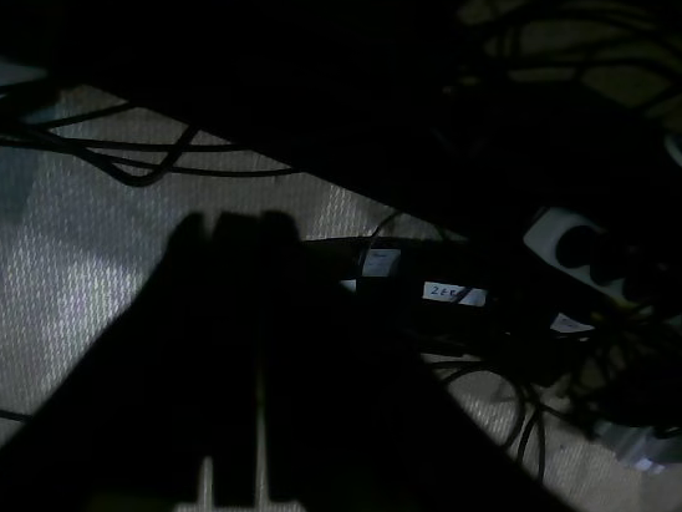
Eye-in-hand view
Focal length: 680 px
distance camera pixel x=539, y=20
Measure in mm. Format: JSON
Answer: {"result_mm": 670}
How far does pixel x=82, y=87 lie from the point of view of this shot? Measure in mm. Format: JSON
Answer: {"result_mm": 508}
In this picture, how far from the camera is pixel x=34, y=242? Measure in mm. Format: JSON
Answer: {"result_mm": 548}
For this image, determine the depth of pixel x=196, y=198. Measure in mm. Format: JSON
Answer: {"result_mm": 577}
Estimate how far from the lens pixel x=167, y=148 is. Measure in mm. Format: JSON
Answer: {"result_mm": 551}
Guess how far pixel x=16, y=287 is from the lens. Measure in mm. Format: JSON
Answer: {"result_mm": 556}
